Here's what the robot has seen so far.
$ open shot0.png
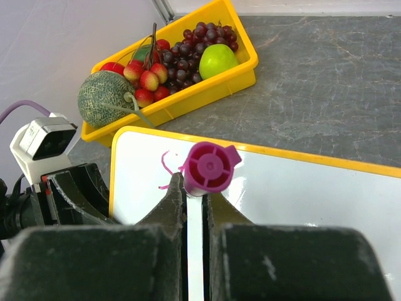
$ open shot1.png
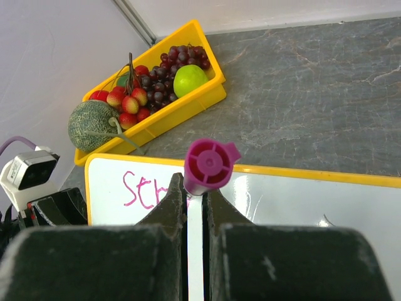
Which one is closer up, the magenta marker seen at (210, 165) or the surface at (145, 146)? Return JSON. {"value": "magenta marker seen at (210, 165)"}
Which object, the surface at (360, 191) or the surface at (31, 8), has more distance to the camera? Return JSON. {"value": "surface at (31, 8)"}
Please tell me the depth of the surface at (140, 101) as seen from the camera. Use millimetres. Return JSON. {"value_mm": 528}
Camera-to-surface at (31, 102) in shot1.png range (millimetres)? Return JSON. {"value_mm": 607}
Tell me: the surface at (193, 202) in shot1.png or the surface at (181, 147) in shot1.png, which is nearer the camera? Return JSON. {"value": "surface at (193, 202) in shot1.png"}
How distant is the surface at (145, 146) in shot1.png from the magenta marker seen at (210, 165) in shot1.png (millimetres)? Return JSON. {"value_mm": 475}
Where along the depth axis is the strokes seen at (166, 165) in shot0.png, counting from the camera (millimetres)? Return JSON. {"value_mm": 231}
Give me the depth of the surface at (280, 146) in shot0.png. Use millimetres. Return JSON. {"value_mm": 377}
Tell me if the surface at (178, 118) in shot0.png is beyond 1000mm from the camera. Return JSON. {"value": false}
